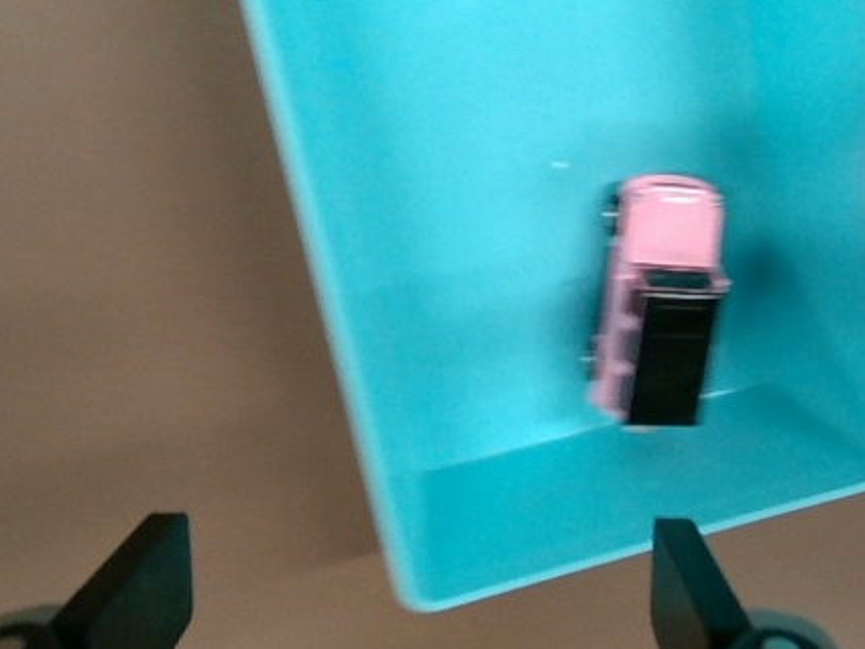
- After a vertical flip (top swapped with bottom), which half of the image would the pink jeep toy be in, left or right?
= right
- If I poke the pink jeep toy on its right side, will it slide toward the centre of the photo?
= yes
